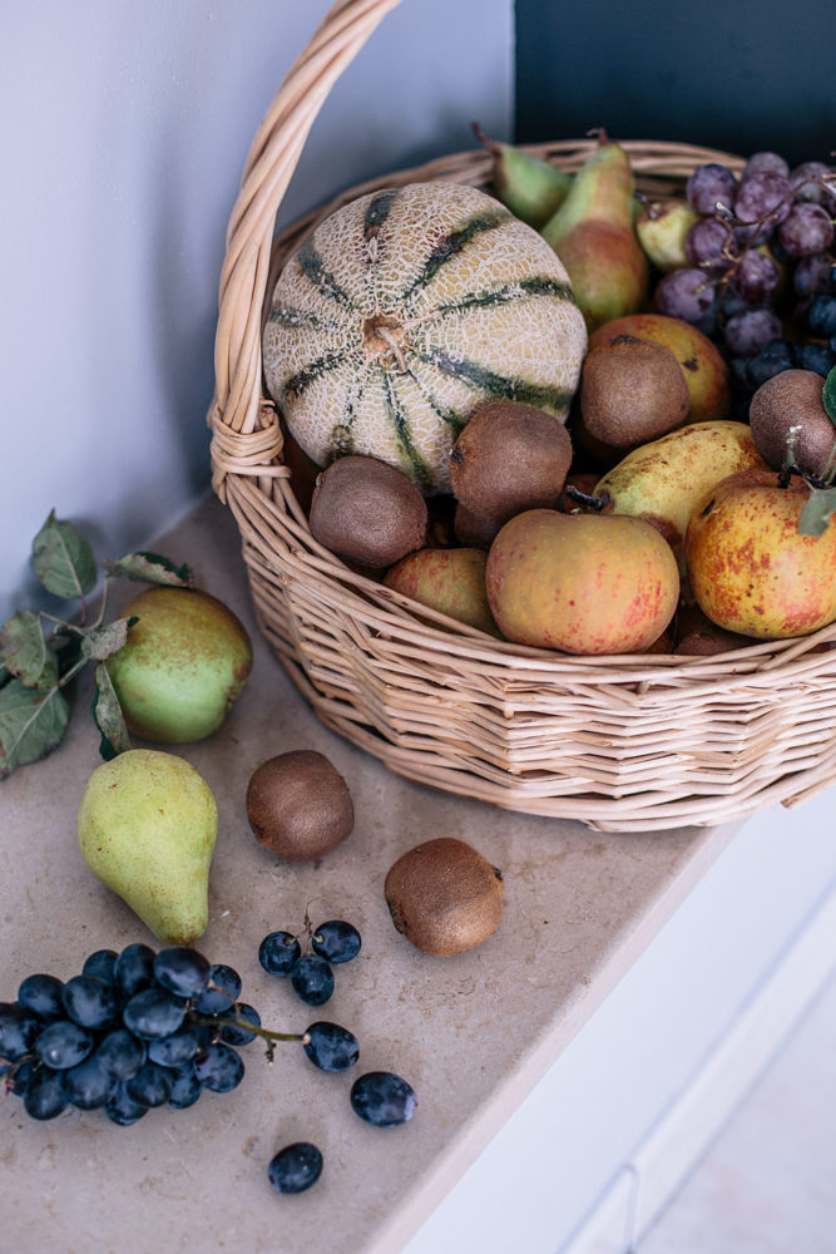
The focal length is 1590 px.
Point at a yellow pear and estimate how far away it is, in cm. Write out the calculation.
Location: (153, 839)
Opposite edges: (125, 754), (183, 942)
Apparent span = sqrt((183 - 125)^2 + (942 - 754)^2) = 197 px
Real span ≈ 8.1 cm
Depth = focal length * real span / apparent span = 1590 * 8.1 / 197 = 65.4 cm
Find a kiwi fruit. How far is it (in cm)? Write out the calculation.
Location: (509, 460)
Opposite edges: (459, 503), (559, 420)
Apparent span = sqrt((559 - 459)^2 + (503 - 420)^2) = 130 px
Real span ≈ 5.5 cm
Depth = focal length * real span / apparent span = 1590 * 5.5 / 130 = 67.3 cm
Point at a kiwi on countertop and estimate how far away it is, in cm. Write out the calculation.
Location: (444, 897)
Opposite edges: (394, 863), (494, 931)
Apparent span = sqrt((494 - 394)^2 + (931 - 863)^2) = 121 px
Real span ≈ 4.9 cm
Depth = focal length * real span / apparent span = 1590 * 4.9 / 121 = 64.4 cm
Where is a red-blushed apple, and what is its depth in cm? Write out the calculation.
Location: (580, 582)
Opposite edges: (485, 572), (678, 592)
Apparent span = sqrt((678 - 485)^2 + (592 - 572)^2) = 194 px
Real span ≈ 7.7 cm
Depth = focal length * real span / apparent span = 1590 * 7.7 / 194 = 63.1 cm
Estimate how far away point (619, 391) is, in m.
0.716
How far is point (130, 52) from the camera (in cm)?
69.3
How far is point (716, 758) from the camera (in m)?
0.659
